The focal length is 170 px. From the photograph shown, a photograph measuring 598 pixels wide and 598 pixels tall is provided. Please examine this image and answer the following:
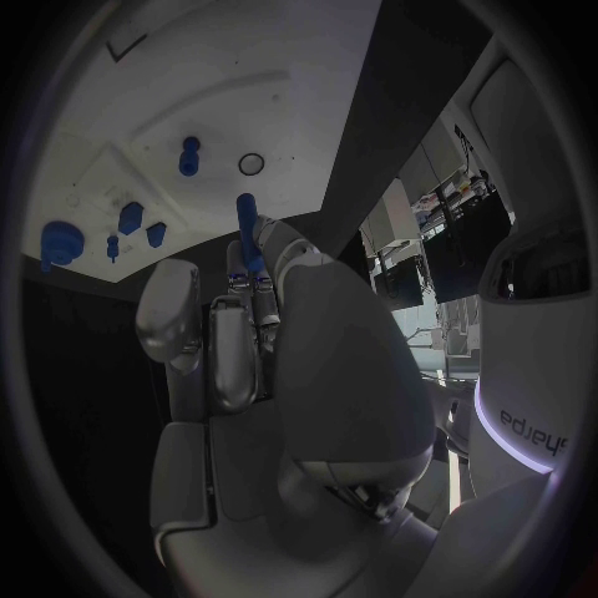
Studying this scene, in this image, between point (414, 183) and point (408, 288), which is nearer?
point (414, 183)

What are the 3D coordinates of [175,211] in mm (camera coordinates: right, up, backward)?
(-123, 72, -137)

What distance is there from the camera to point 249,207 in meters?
0.139

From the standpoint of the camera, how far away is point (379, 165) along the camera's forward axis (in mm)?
166

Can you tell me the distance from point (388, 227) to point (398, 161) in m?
1.447

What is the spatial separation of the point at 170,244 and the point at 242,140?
161 mm

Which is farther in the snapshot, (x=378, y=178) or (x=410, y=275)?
(x=410, y=275)

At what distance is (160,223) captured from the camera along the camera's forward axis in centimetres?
13.9

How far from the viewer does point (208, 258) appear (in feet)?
0.902

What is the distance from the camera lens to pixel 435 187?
2.160 ft

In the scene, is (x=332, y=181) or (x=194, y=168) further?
(x=332, y=181)

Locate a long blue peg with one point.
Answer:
(247, 228)

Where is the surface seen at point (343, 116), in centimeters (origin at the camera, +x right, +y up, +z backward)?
(4.0, 12.1, -10.4)

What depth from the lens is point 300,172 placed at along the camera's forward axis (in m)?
0.155

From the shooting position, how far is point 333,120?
10.6 cm

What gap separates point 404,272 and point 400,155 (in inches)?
63.72

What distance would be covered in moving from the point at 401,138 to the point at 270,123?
0.143 meters

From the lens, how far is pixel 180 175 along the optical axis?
4.09 inches
